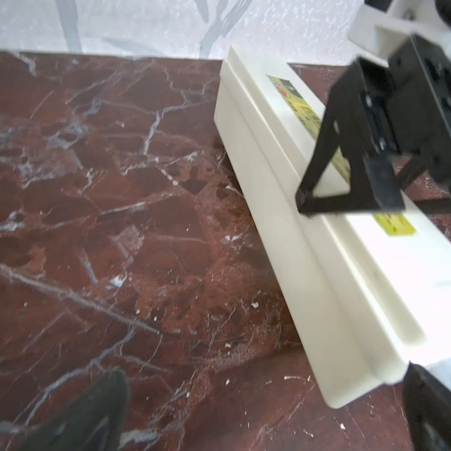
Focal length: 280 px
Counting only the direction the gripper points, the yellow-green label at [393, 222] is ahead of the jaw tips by 0.095 m.
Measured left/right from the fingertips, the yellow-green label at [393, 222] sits 0.082 m right.
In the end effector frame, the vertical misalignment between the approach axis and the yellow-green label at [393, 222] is 0.009 m up.
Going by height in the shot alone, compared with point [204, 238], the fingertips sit lower.
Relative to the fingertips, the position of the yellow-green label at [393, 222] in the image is higher.
